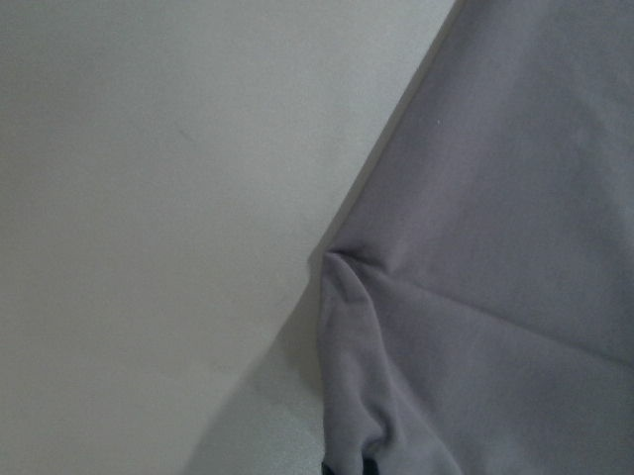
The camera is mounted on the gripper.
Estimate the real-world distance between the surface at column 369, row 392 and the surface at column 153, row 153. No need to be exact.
Looks like 0.13 m.
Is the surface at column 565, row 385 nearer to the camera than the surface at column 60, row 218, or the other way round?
The surface at column 60, row 218 sits closer.
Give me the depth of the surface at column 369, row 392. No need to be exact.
The camera is 0.16 m from the surface at column 369, row 392.
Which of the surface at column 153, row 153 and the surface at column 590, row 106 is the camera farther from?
The surface at column 590, row 106 is farther.
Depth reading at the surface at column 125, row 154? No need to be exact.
I'd say 0.19 m.
